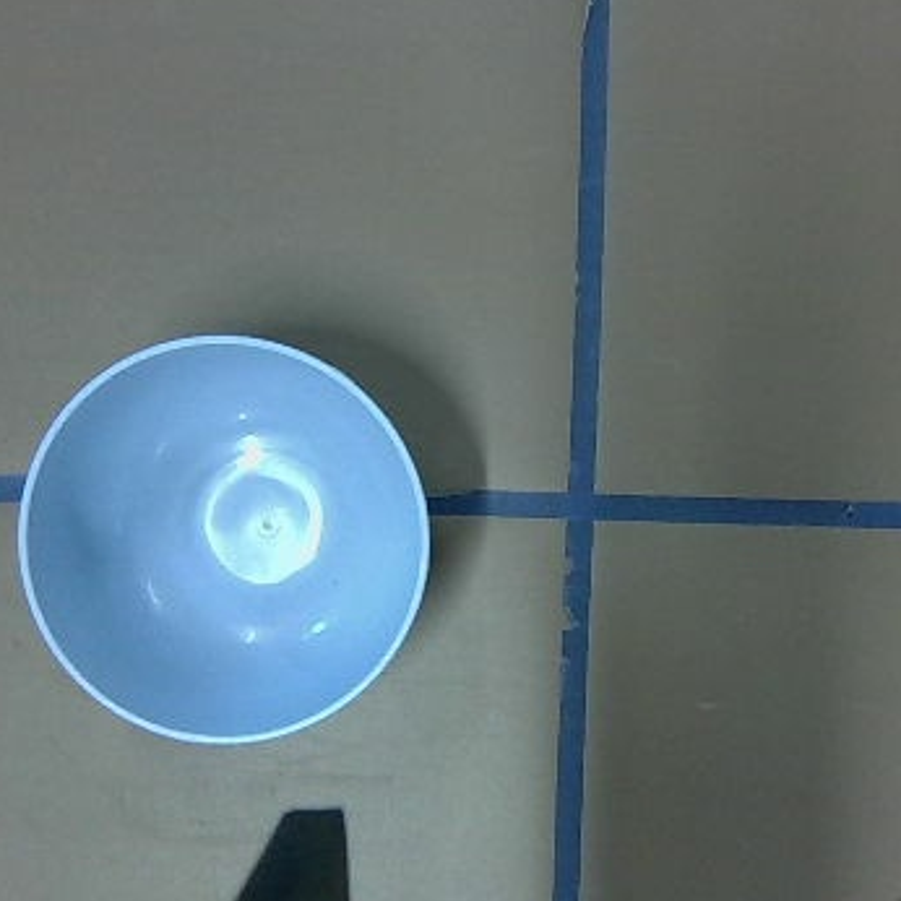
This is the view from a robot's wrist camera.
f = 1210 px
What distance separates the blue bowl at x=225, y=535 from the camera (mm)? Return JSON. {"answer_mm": 450}
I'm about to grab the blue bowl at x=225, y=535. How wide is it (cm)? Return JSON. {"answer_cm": 13.5}
